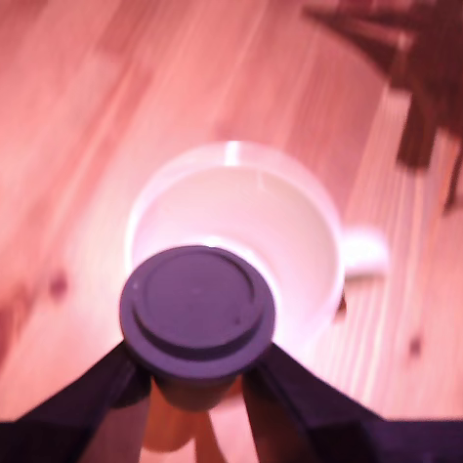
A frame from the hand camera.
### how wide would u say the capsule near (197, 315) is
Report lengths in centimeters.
Roughly 3.0 cm

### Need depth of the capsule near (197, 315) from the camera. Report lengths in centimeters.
Roughly 8.6 cm

